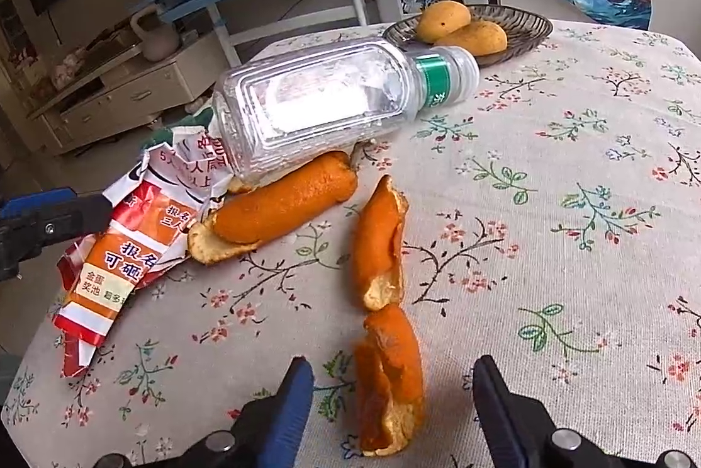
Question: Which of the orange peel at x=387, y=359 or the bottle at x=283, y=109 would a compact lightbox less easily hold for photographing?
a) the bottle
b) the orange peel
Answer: a)

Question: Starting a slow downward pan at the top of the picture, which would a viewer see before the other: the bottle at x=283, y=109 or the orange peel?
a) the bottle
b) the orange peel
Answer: a)

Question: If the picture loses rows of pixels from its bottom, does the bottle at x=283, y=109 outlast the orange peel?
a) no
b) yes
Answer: b)

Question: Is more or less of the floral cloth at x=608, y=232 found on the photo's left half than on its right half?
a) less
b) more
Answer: a)

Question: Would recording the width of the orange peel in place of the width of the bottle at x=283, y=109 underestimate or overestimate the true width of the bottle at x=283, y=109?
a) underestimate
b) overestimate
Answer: a)

